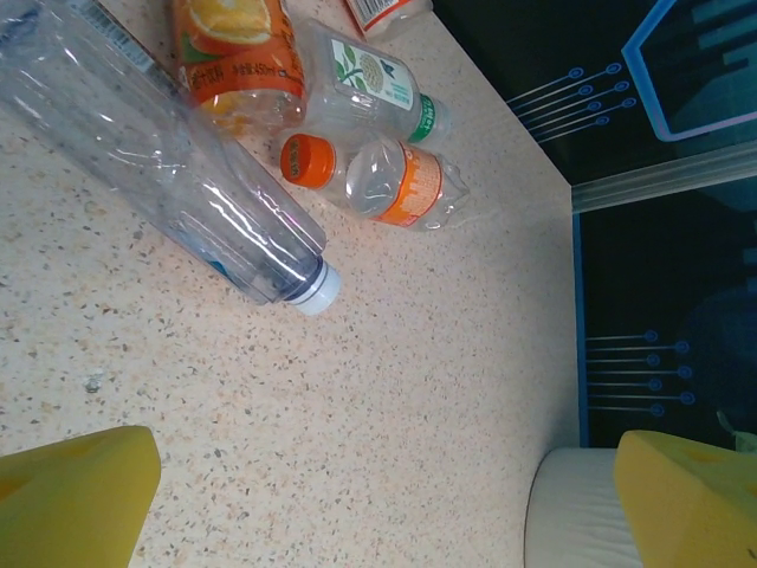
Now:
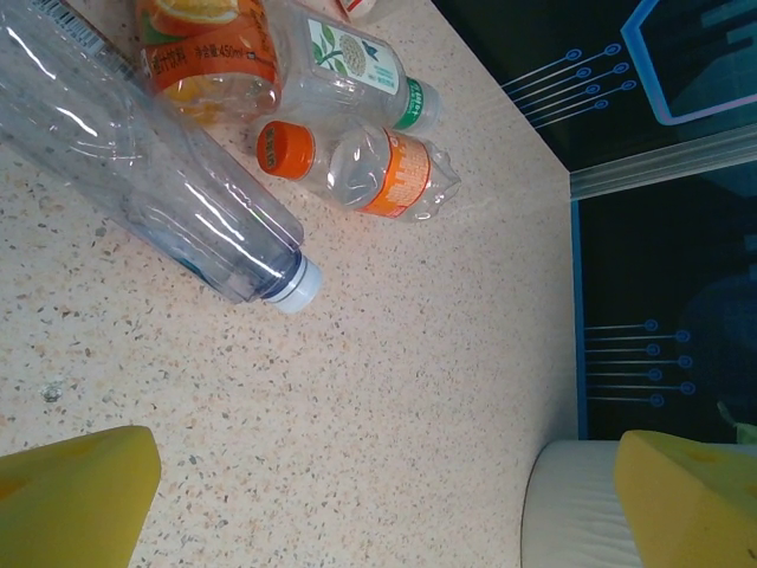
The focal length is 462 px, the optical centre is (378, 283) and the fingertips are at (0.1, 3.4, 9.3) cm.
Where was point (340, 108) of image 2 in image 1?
[358, 122]
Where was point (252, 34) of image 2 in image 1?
[283, 54]
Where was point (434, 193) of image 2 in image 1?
[445, 204]
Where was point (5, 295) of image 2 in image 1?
[53, 292]
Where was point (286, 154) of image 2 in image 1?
[309, 164]
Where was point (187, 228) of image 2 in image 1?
[215, 233]
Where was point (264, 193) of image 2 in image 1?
[290, 201]
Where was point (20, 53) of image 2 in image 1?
[71, 70]
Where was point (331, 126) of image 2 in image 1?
[351, 138]
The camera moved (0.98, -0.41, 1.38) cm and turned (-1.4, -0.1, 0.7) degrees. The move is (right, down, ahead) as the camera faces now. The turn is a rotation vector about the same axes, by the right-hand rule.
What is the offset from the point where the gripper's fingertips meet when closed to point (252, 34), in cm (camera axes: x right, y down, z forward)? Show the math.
Same point in image 1: (283, 54)
Lens distortion: small
With the camera's turn undone = (283, 54) rotated by (1.4, 0.1, -0.7) degrees = (280, 41)
Parallax in x = 280 − 252 = 28 px
Pixels from centre = 280 − 378 = -98 px
Depth = (focal length × move right − pixels from centre × move ahead) / parallax = (462 × 0.98 − (-98) × 1.38) / 28 = (452.76 − (-135.24)) / 28 = 588 / 28 = 21.0 cm
Right of the camera = (x − centre x) × depth / focal length = (252 − 378) × 21.0 / 462 = -5.7 cm
Down from the camera = (y − centre y) × depth / focal length = (34 − 283) × 21.0 / 462 = -11.3 cm
Offset = (right, down, depth) − fingertips = (-5.7, -11.3, 21.0) − (0.1, 3.4, 9.3) = (-5.8, -14.7, 11.7) cm
If I closed now, would that point be between the fingertips? no
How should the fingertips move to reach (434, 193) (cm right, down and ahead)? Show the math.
Same point in image 1: (445, 204)
Lens distortion: small
With the camera's turn undone = (445, 204) rotated by (1.4, 0.1, -0.7) degrees = (445, 191)
Parallax in x = 445 − 434 = 11 px
Pixels from centre = 445 − 378 = 67 px
Depth = (focal length × move right − pixels from centre × move ahead) / parallax = (462 × 0.98 − 67 × 1.38) / 11 = (452.76 − 92.46) / 11 = 360.3 / 11 = 32.8 cm
Right of the camera = (x − centre x) × depth / focal length = (434 − 378) × 32.8 / 462 = 4.0 cm
Down from the camera = (y − centre y) × depth / focal length = (193 − 283) × 32.8 / 462 = -6.4 cm
Offset = (right, down, depth) − fingertips = (4.0, -6.4, 32.8) − (0.1, 3.4, 9.3) = (3.9, -9.8, 23.5) cm
If I closed now, would that point be between the fingertips? no
